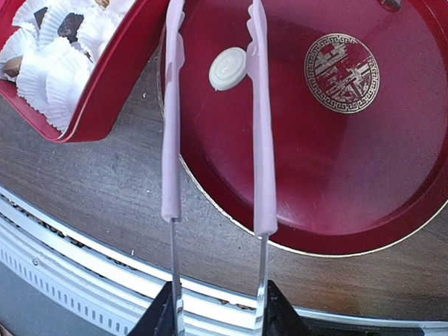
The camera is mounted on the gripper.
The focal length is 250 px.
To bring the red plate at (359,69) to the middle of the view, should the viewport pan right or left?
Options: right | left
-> right
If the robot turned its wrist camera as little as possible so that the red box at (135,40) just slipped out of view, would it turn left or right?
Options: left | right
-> right
